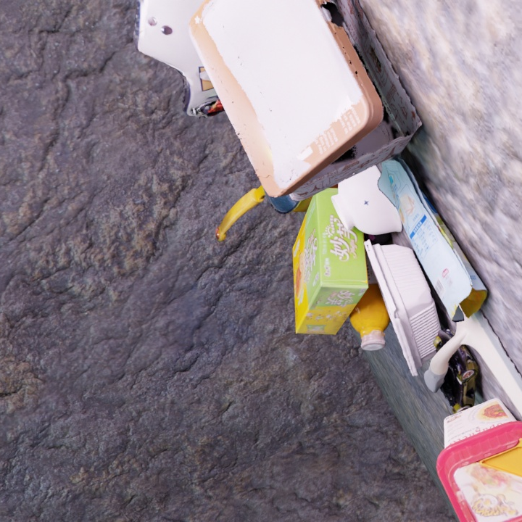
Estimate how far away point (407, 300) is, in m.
0.86
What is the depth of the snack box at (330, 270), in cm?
100.8
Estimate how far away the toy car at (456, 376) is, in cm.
87.5
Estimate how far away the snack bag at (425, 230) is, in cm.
67.1
